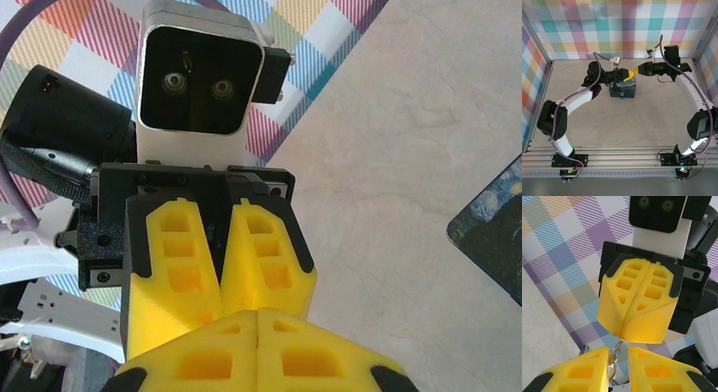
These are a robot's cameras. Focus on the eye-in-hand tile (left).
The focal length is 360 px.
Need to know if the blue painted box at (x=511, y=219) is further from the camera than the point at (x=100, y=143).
Yes.
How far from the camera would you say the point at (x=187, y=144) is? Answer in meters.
The point at (x=187, y=144) sits about 0.162 meters away.
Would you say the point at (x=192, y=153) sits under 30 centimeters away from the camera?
Yes.
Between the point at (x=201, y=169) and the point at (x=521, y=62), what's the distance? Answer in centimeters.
46.2 centimeters or so.
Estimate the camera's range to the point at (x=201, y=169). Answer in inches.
Estimated at 6.2 inches.
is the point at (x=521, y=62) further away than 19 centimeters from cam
Yes.
